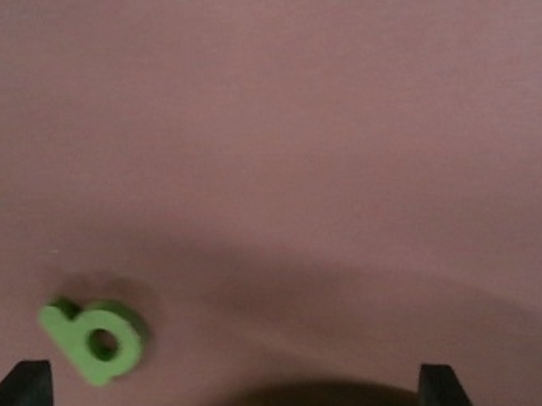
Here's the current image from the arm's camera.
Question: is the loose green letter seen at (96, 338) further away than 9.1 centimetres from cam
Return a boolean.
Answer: true

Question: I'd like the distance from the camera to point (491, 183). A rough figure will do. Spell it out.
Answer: twenty centimetres

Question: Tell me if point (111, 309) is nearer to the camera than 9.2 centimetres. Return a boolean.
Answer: false

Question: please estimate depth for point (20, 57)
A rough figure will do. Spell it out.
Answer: nineteen centimetres

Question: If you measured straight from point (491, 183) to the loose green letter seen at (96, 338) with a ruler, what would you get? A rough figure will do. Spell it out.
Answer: fourteen centimetres

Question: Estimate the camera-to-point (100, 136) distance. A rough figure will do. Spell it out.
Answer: twenty centimetres

